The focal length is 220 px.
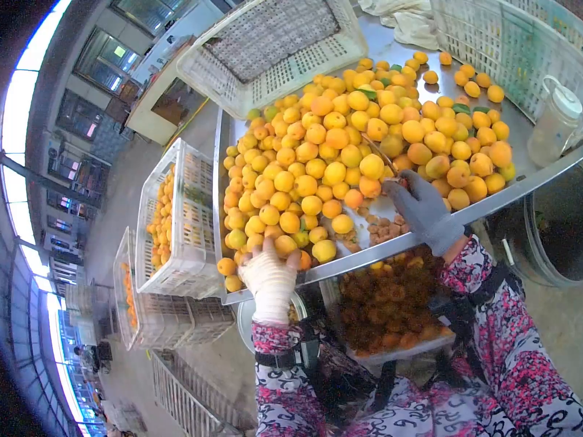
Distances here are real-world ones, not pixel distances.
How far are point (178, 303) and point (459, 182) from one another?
0.992 m

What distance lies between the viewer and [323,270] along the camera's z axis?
0.384 metres

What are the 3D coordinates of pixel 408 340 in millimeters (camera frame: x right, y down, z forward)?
(265, 291, 414)

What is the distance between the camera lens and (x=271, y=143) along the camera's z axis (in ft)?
1.830

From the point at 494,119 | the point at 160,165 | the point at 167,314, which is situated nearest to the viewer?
the point at 494,119

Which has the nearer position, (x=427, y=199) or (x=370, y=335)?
(x=427, y=199)

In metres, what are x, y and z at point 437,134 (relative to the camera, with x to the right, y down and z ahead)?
(0.257, -0.154, 0.318)

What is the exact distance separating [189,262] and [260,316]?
0.346 meters

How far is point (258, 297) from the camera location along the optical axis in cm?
34.8

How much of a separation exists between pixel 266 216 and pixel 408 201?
0.281m

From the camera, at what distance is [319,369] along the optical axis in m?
0.322

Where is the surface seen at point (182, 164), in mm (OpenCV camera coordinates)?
(-381, -181, 689)

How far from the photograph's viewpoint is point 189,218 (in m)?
0.648

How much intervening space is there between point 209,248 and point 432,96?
758 mm

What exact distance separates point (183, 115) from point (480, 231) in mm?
2745

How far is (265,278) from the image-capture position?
359 millimetres

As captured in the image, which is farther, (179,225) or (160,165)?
(160,165)

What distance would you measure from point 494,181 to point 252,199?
497 millimetres

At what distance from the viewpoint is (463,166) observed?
0.956 feet

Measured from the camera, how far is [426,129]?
33.8cm

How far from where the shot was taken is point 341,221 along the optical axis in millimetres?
431

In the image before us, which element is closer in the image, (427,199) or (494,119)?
(427,199)

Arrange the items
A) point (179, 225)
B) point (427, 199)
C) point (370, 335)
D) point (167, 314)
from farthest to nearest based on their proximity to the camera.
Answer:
point (167, 314)
point (179, 225)
point (370, 335)
point (427, 199)
